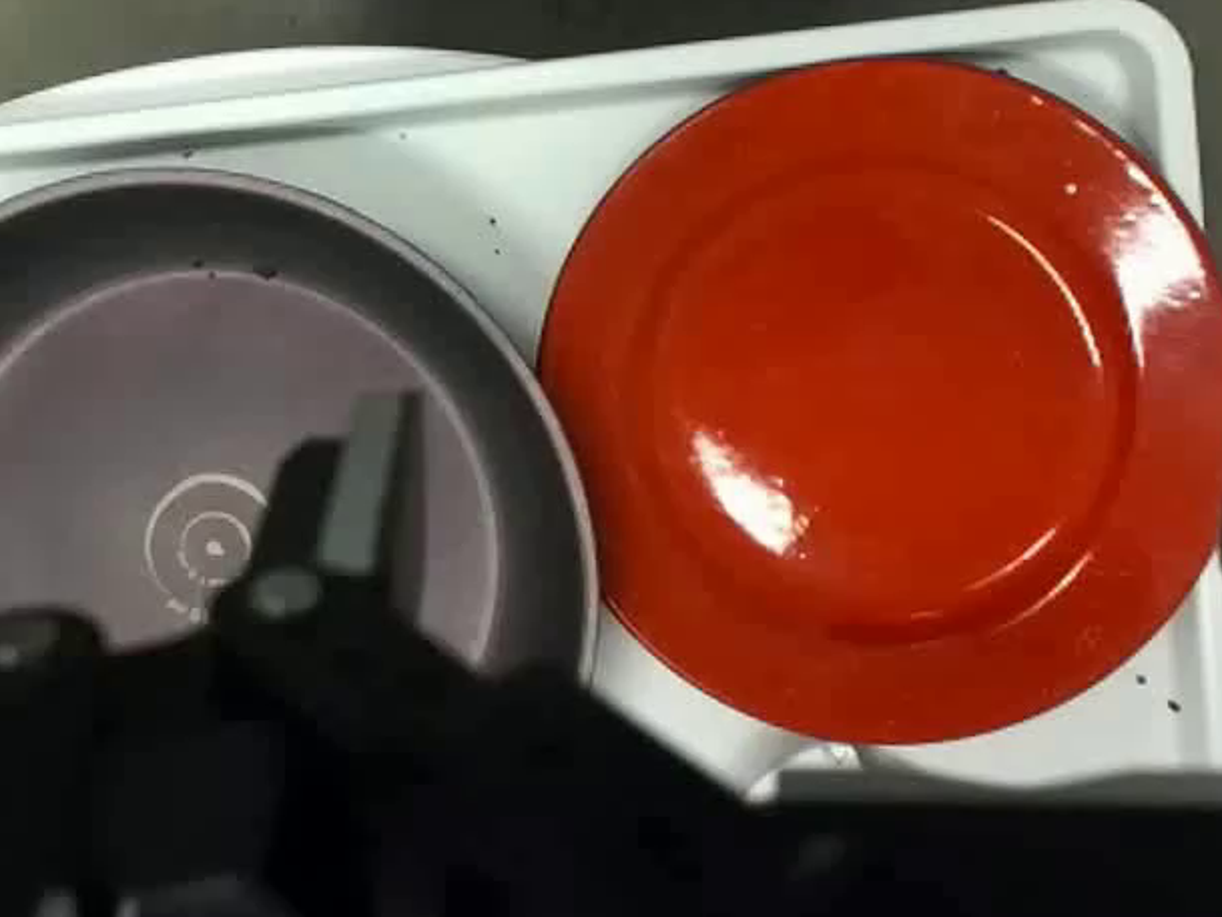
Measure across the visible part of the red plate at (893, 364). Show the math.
True size ≈ 25.1 cm
Opposite edges: (806, 71), (1000, 725)
Size in pixels = √((1000 - 806)² + (725 - 71)²) = 682 px
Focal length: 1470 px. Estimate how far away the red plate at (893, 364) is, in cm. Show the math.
Depth = focal length × true size / size in pixels = 1470 × 25.1 / 682 = 54.1 cm
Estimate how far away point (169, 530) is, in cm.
58.9
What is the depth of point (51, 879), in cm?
8.8
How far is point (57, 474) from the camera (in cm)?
58.7
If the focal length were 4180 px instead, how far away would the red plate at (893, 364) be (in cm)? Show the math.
Depth = focal length × true size / size in pixels = 4180 × 25.1 / 682 = 153.8 cm
